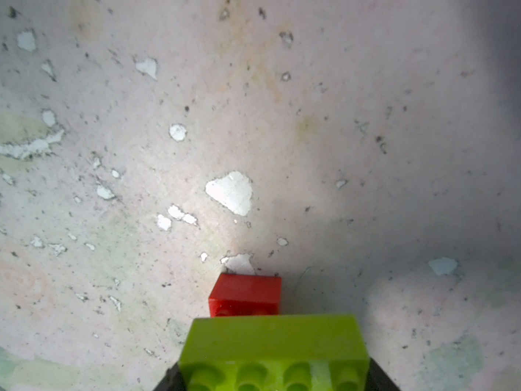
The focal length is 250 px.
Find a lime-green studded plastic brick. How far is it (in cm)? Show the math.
Position in the image: (275, 372)
Edges: (184, 377), (365, 377)
Size in the image = 365 − 184 = 181 px
Actual size ≈ 6.1 cm
Depth = focal length × actual size / size in the image = 250 × 6.1 / 181 = 8.4 cm
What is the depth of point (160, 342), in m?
0.153
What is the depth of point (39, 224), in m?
0.129
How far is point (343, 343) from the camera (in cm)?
8.5
